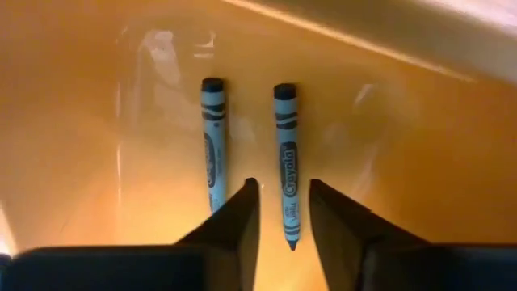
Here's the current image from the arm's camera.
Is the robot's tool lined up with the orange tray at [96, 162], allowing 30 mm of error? no
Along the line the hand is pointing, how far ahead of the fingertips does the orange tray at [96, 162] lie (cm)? 0.6
